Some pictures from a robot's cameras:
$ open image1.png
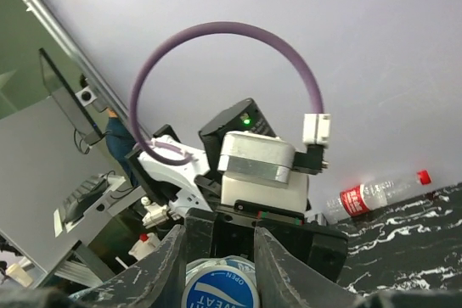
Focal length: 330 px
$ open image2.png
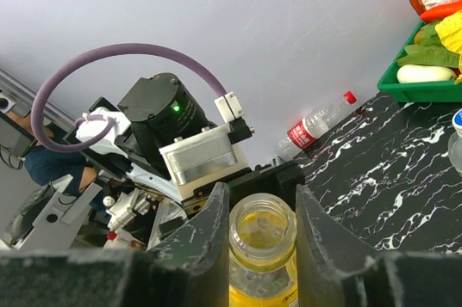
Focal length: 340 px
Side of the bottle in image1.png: right.
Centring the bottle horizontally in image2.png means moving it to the left.
